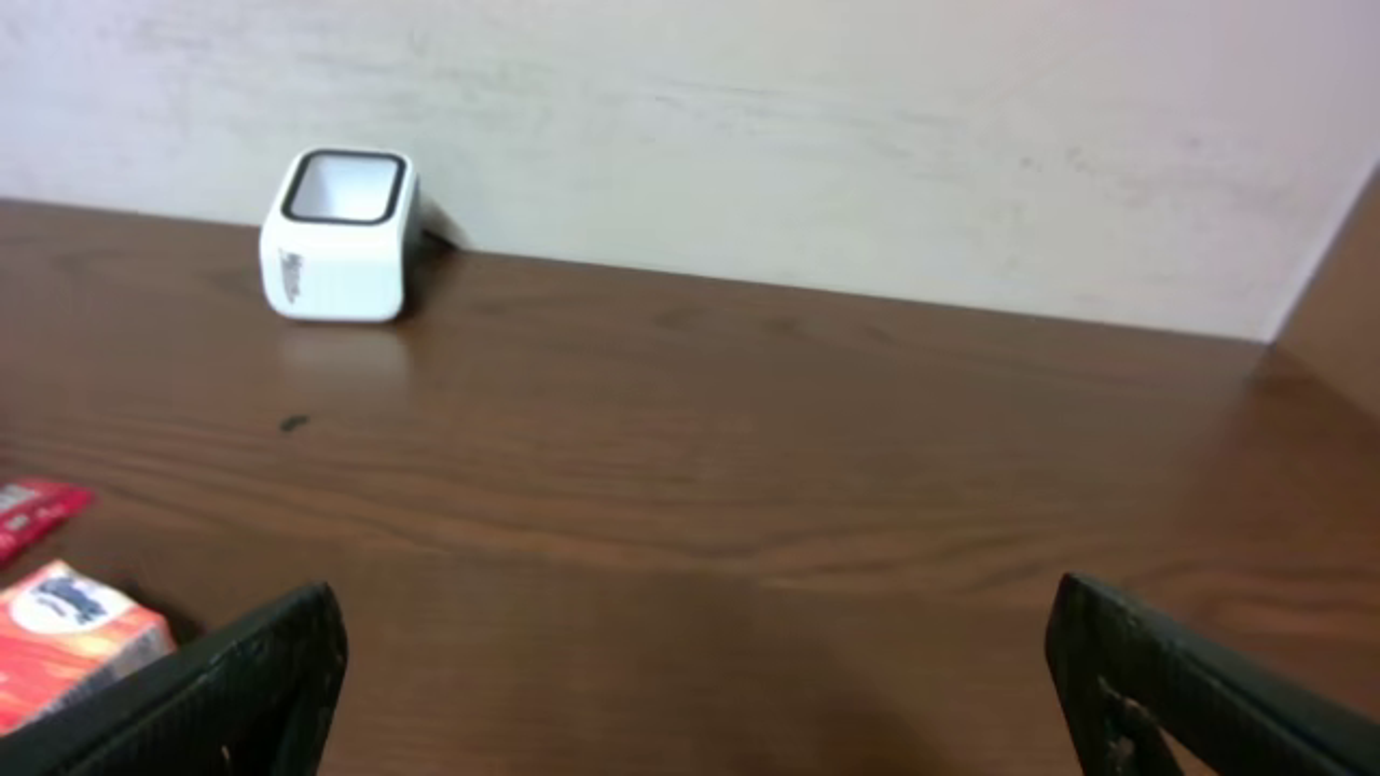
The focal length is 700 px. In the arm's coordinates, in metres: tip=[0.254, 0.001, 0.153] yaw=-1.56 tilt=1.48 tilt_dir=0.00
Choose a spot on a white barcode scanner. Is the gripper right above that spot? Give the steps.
White barcode scanner: at (341, 225)
Going straight down, the gripper lands: below the picture
Offset right in the picture ≈ -0.219 m
Offset up in the picture ≈ 0.379 m
Picture right, in the arm's axes = (cos(yaw), sin(yaw)) = (cos(-1.56), sin(-1.56)) = (0.011, -1.000)
Picture up, in the arm's axes = (-sin(yaw), cos(yaw)) = (1.000, 0.011)
Move = offset right × picture right + offset up × picture up = -0.219 × (0.011, -1.000) + 0.379 × (1.000, 0.011) = (0.377, 0.223) m
New position = tip + move = (0.254, 0.001) + (0.377, 0.223) = (0.631, 0.224) m
Length of the move = √(0.377² + 0.223²) = 0.438 m
Lined up (within 0.02 m)? 0.438 ≥ 0.02, so no
